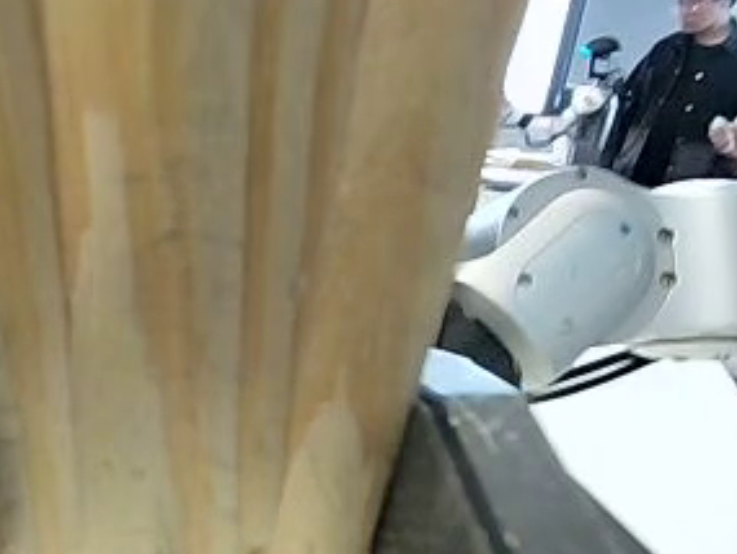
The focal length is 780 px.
Q: I want the one farther from the camera, pixel (x=223, y=200) or pixel (x=730, y=210).
A: pixel (x=730, y=210)
Q: what depth is pixel (x=84, y=301) at
(in inches)
A: 2.5 inches
Q: Tell me the distance from the viewpoint to pixel (x=368, y=265). (in inches)
A: 2.7 inches
Q: If I'm looking through this camera, how far away is pixel (x=76, y=192) (inches)?
A: 2.3 inches
Q: How much distance lies between pixel (x=76, y=192) and pixel (x=84, y=301), point to point (inches)?
A: 0.4 inches
